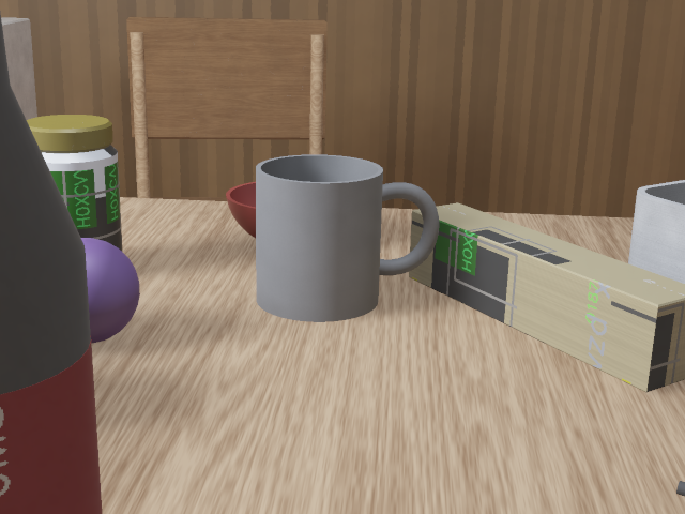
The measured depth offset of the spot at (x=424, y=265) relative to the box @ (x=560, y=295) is 9.9 centimetres.
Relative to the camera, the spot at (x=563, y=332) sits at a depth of 51.9 centimetres.
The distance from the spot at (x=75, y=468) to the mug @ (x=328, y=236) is 32.3 centimetres.
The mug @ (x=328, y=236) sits 54.0 centimetres from the camera.
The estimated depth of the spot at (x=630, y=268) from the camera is 51.6 centimetres.
